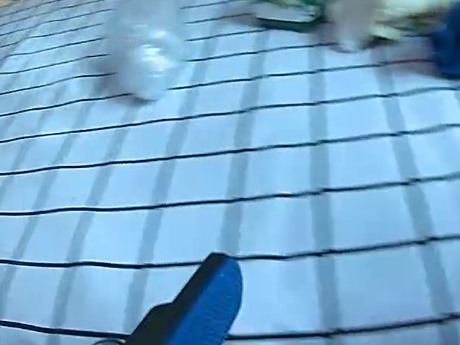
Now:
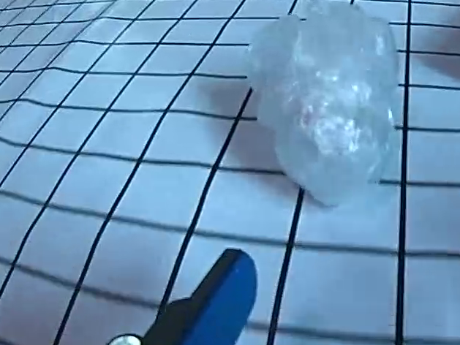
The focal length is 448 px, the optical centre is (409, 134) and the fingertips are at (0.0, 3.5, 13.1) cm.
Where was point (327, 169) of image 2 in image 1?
[139, 75]
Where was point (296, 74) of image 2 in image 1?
[122, 29]
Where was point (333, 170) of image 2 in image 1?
[142, 75]
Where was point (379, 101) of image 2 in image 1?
[173, 35]
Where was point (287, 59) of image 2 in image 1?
[120, 23]
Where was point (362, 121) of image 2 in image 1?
[159, 45]
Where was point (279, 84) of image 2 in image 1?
[117, 39]
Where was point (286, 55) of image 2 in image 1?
[120, 22]
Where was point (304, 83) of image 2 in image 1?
[126, 32]
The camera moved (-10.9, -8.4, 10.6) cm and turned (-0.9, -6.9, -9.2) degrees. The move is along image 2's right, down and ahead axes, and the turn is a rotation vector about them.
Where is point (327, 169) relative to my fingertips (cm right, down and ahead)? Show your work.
Same point in image 1: (139, 75)
Lens distortion: too large to triangulate
Estimated depth ~ 17.4 cm
Right of the camera = (x - centre x) * depth / focal length = (327 - 409) * 17.4 / 448 = -3.2 cm
Down from the camera = (y - centre y) * depth / focal length = (169 - 134) * 17.4 / 448 = 1.4 cm
Offset = (right, down, depth) - fingertips = (-3.2, 1.4, 17.4) - (0.0, 3.5, 13.1) = (-3.2, -2.1, 4.3) cm
If I closed now, would that point be between the fingertips? no
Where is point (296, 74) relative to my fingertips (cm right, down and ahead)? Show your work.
Same point in image 1: (122, 29)
Lens distortion: too large to triangulate
Estimated depth ~ 18.0 cm
Right of the camera ~ -4.7 cm
Down from the camera ~ -2.5 cm
Offset = (right, down, depth) - fingertips = (-4.7, -2.5, 18.0) - (0.0, 3.5, 13.1) = (-4.7, -6.0, 4.9) cm
If I closed now, would that point be between the fingertips? no
